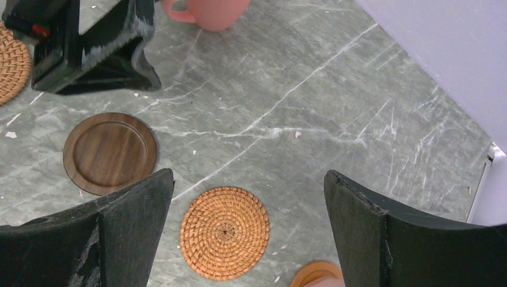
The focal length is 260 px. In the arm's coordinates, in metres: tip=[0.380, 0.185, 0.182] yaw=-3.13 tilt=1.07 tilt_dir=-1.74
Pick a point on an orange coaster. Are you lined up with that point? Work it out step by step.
Orange coaster: at (224, 235)
Going straight down, the gripper lands at: (209, 181)
Gap right in the image ~ 0.019 m
Gap up in the image ~ -0.064 m
Image right, in the arm's axes = (cos(yaw), sin(yaw)) = (cos(-3.13), sin(-3.13)) = (-1.000, -0.012)
Image up, in the arm's axes = (-sin(yaw), cos(yaw)) = (0.012, -1.000)
Move = gap right * image right + gap up * image up = 0.019 * (-1.000, -0.012) + (-0.064) * (0.012, -1.000) = (-0.020, 0.064) m
New position = tip + move = (0.380, 0.185) + (-0.020, 0.064) = (0.360, 0.249) m
Length of the move = sqrt((-0.020)**2 + 0.064**2) = 0.067 m
Lined up (within 0.02 m)? 0.067 >= 0.02, so no
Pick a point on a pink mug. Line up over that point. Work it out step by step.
Pink mug: at (213, 14)
Going straight down, the gripper lands at: (209, 181)
Gap right in the image ~ -0.007 m
Gap up in the image ~ 0.186 m
Image right, in the arm's axes = (cos(yaw), sin(yaw)) = (cos(-3.13), sin(-3.13)) = (-1.000, -0.012)
Image up, in the arm's axes = (-sin(yaw), cos(yaw)) = (0.012, -1.000)
Move = gap right * image right + gap up * image up = -0.007 * (-1.000, -0.012) + 0.186 * (0.012, -1.000) = (0.009, -0.186) m
New position = tip + move = (0.380, 0.185) + (0.009, -0.186) = (0.389, -0.001) m
Length of the move = sqrt(0.009**2 + (-0.186)**2) = 0.186 m
Lined up to begin with (within 0.02 m)? 0.186 >= 0.02, so no
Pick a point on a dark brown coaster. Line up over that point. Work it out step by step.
Dark brown coaster: at (110, 149)
Going straight down, the gripper lands at: (209, 181)
Gap right in the image ~ -0.108 m
Gap up in the image ~ 0.031 m
Image right, in the arm's axes = (cos(yaw), sin(yaw)) = (cos(-3.13), sin(-3.13)) = (-1.000, -0.012)
Image up, in the arm's axes = (-sin(yaw), cos(yaw)) = (0.012, -1.000)
Move = gap right * image right + gap up * image up = -0.108 * (-1.000, -0.012) + 0.031 * (0.012, -1.000) = (0.108, -0.030) m
New position = tip + move = (0.380, 0.185) + (0.108, -0.030) = (0.488, 0.155) m
Length of the move = sqrt(0.108**2 + (-0.030)**2) = 0.112 m
Lined up to begin with (within 0.02 m)? 0.112 >= 0.02, so no
